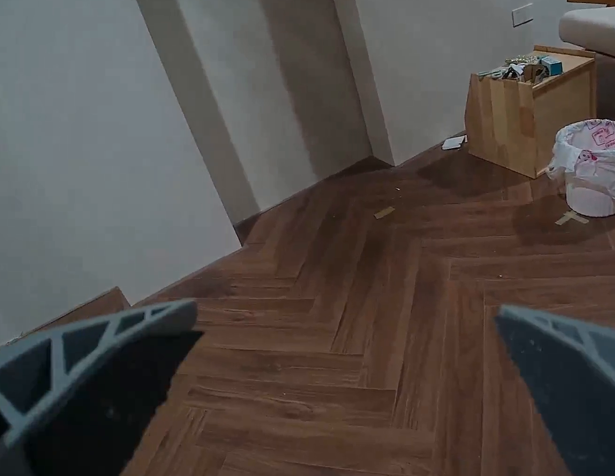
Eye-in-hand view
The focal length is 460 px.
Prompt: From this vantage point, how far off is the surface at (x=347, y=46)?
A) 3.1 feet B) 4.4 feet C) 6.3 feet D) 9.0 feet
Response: C

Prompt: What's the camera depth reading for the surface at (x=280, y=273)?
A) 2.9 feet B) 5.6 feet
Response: B

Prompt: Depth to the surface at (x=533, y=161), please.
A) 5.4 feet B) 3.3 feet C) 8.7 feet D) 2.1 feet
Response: A

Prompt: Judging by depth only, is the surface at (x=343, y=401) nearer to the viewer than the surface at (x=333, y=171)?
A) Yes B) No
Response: A

